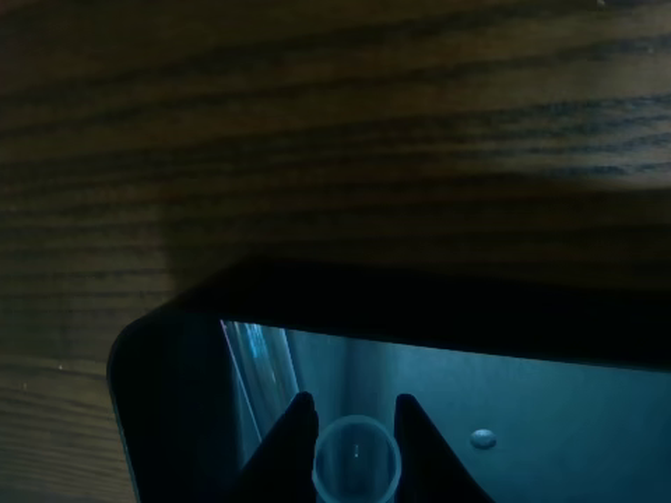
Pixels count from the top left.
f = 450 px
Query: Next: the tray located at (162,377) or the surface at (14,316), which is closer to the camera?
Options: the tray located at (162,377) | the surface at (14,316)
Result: the tray located at (162,377)
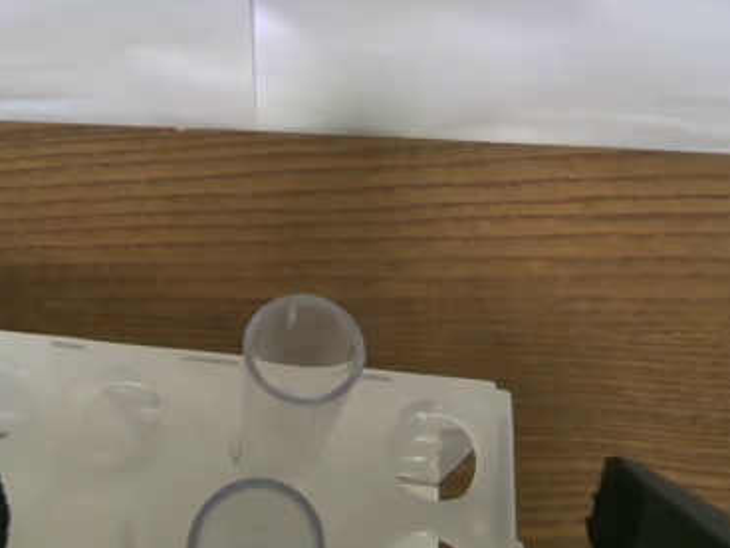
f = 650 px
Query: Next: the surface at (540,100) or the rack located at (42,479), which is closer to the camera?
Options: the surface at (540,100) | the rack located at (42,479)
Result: the rack located at (42,479)
